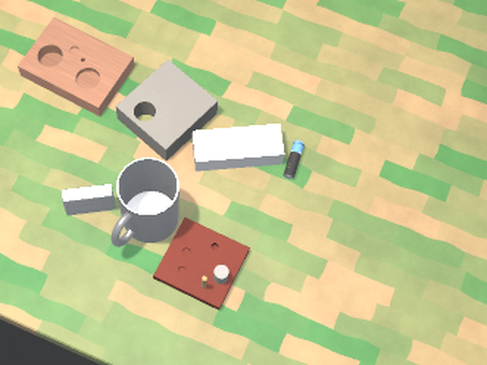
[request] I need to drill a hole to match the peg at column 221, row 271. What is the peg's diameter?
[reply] Around 1.8 centimetres.
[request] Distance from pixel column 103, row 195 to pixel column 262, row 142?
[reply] Around 21.4 centimetres.
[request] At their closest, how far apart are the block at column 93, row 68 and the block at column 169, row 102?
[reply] Around 2.1 centimetres.
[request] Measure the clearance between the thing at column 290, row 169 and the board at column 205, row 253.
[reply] Around 10.9 centimetres.
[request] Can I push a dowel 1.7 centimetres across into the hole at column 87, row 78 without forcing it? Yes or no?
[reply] Yes.
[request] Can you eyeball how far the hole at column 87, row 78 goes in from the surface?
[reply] Around 0.9 centimetres.
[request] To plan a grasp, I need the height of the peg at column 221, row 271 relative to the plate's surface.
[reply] Around 2.1 centimetres.
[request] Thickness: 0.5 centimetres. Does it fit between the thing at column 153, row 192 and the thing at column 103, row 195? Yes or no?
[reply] Yes.
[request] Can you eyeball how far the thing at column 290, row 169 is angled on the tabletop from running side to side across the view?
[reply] Around 73 degrees.
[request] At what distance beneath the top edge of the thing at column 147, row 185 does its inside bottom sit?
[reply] Around 9.5 centimetres.
